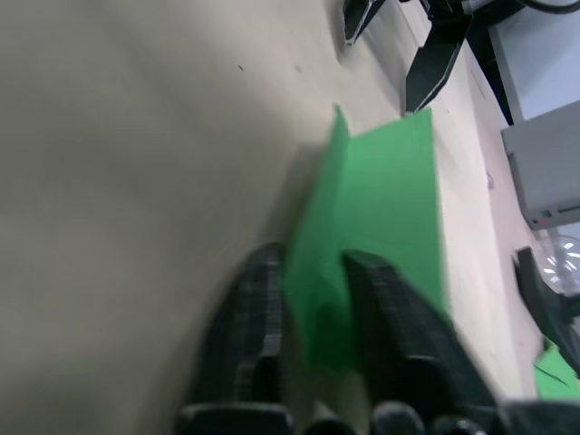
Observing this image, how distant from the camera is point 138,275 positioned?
69mm

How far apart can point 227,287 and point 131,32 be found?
65mm

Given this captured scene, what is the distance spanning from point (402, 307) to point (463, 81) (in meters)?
0.448

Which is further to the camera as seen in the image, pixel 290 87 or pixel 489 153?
pixel 489 153

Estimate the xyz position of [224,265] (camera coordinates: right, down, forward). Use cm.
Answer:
(-1.6, 1.2, 8.6)

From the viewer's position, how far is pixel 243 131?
10.5cm

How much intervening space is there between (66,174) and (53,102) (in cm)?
1.4

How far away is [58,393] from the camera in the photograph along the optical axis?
56 mm

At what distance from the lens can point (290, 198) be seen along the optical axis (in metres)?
0.114

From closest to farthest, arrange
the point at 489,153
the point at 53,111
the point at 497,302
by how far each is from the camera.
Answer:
the point at 53,111, the point at 497,302, the point at 489,153

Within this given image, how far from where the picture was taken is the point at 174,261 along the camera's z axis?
76 millimetres

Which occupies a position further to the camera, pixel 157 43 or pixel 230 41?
pixel 230 41

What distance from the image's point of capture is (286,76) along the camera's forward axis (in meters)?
0.133

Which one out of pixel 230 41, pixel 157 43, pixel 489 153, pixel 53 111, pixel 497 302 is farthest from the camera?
pixel 489 153

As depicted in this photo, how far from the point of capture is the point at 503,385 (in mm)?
217

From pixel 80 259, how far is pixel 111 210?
0.037ft

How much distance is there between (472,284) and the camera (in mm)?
232

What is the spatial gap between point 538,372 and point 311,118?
0.293m

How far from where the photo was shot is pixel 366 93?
0.626ft

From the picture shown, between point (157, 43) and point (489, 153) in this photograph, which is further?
point (489, 153)

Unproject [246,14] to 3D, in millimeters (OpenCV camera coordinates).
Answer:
(-15, -71, 124)

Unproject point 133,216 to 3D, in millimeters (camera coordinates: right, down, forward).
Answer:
(-32, 0, 72)
